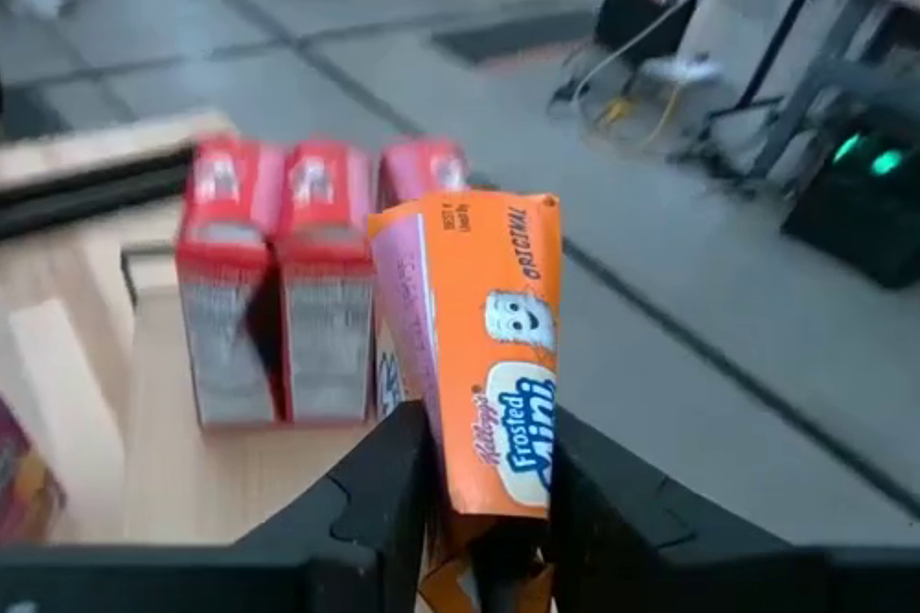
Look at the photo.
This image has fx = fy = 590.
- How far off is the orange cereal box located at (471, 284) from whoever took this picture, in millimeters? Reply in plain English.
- From the viewpoint of this photo, the orange cereal box located at (471, 284) is 101 mm away.
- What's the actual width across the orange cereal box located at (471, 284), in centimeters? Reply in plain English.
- To grasp the orange cereal box located at (471, 284), the gripper must open about 2.7 cm.
